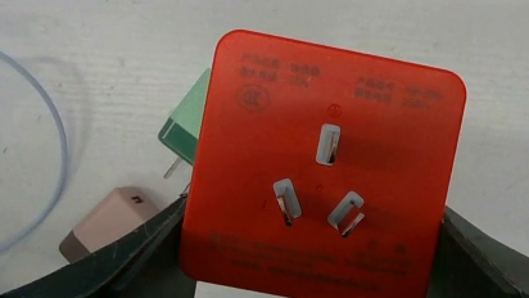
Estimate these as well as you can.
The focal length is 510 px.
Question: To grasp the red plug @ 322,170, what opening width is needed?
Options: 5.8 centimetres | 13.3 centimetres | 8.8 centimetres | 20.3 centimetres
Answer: 5.8 centimetres

